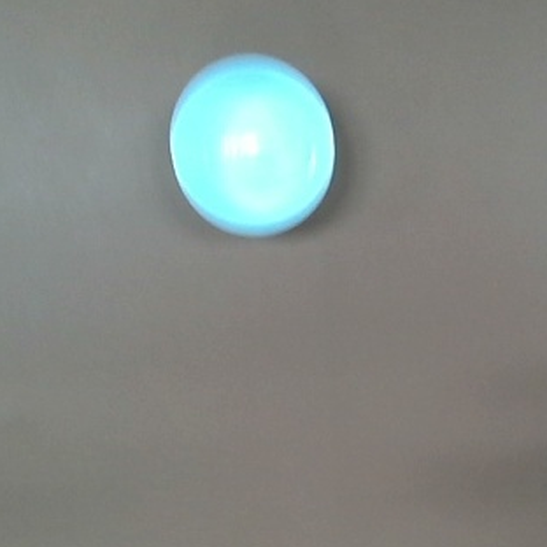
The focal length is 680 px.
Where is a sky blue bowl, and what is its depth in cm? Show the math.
Location: (249, 123)
Endpoints: (252, 55), (252, 235)
Span in the image = 235 − 55 = 180 px
Real span ≈ 13.6 cm
Depth = focal length × real span / span in the image = 680 × 13.6 / 180 = 51.4 cm
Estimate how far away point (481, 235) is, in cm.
55.4
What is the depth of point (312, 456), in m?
0.587
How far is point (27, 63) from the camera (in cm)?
53.0
